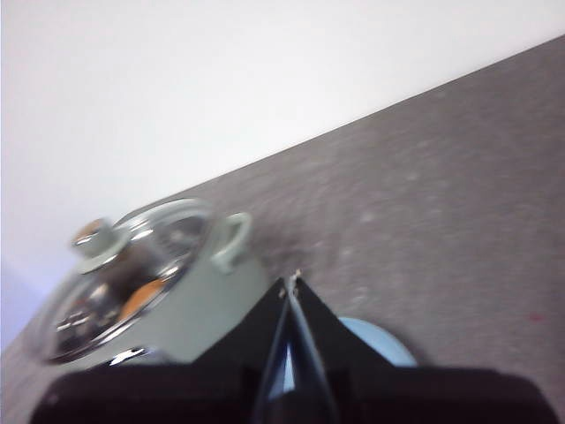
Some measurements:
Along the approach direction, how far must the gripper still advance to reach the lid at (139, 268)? approx. 13.2 inches
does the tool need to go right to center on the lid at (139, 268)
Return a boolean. false
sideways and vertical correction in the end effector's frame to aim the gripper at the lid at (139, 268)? left by 7.5 inches, down by 7.2 inches
